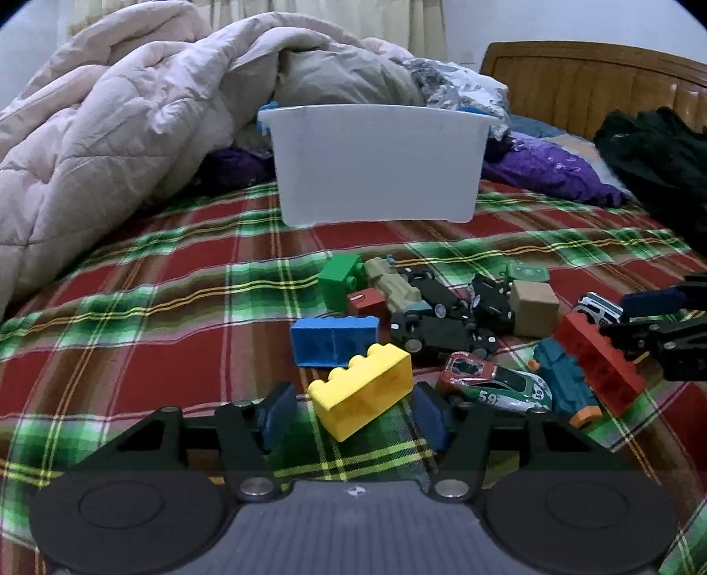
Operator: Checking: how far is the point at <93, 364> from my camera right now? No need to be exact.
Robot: 19 cm
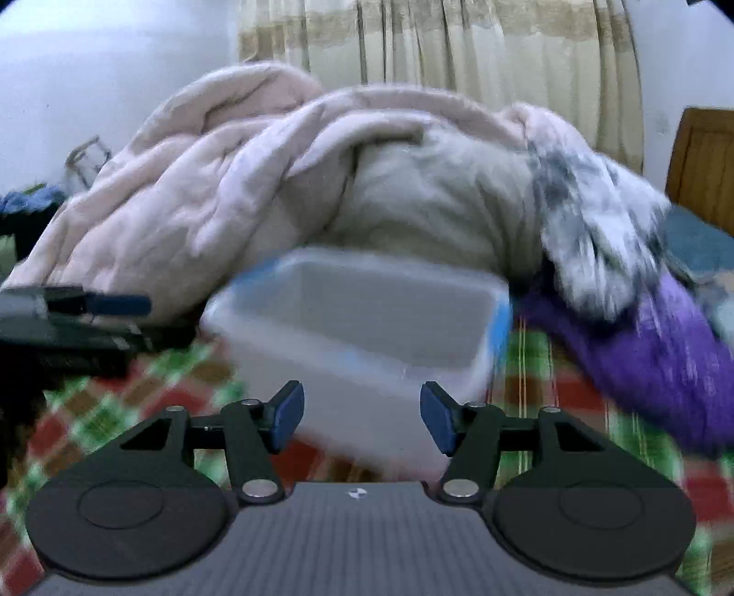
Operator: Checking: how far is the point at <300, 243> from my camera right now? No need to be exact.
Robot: 61 cm
